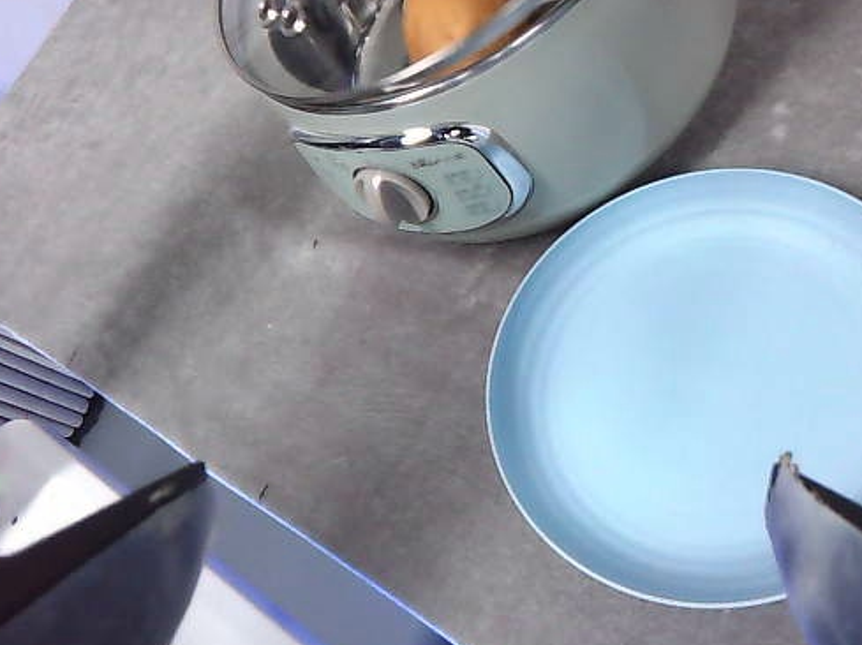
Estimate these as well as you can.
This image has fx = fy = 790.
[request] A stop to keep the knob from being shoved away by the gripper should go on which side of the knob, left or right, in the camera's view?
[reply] Left
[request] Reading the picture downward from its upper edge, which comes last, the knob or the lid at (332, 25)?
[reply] The knob
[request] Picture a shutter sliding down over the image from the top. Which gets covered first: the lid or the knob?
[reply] The lid
